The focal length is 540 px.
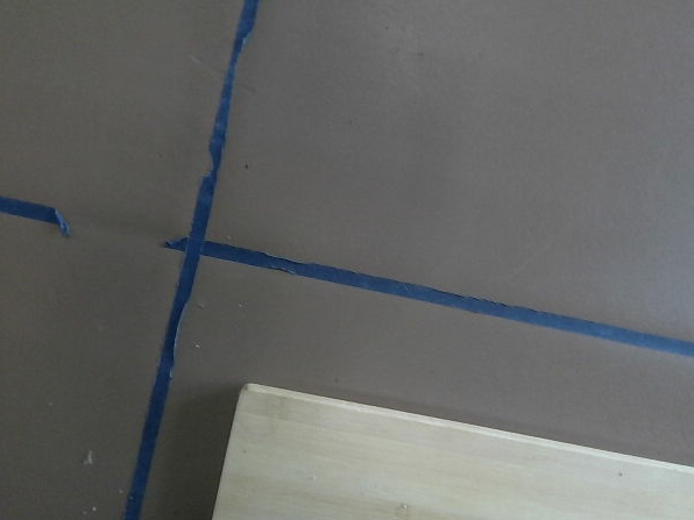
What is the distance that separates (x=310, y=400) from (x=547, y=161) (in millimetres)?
226

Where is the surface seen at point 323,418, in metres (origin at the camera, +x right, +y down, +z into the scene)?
(-0.015, 0.101, 0.341)

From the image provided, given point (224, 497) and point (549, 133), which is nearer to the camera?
point (224, 497)

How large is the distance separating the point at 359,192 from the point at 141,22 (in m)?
0.18

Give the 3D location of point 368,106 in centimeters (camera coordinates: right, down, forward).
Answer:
(1.4, -10.3, 36.0)

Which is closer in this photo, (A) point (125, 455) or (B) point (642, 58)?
(A) point (125, 455)

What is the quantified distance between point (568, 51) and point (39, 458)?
0.44 metres

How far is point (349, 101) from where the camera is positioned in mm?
359

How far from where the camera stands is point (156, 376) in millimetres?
349

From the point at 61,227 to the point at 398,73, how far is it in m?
0.24

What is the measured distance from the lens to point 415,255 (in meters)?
0.36

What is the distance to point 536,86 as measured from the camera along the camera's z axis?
0.37 metres

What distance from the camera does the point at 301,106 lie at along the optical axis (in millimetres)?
357

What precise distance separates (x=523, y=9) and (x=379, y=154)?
0.14m

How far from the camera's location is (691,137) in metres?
0.37

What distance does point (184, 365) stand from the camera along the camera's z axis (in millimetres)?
350

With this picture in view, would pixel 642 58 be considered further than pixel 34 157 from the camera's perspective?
Yes

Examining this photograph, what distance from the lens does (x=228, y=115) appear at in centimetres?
35.4

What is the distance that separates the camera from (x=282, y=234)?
14.00 inches

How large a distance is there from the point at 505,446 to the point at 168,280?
245 millimetres

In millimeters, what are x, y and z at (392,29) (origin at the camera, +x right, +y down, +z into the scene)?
(31, -155, 361)
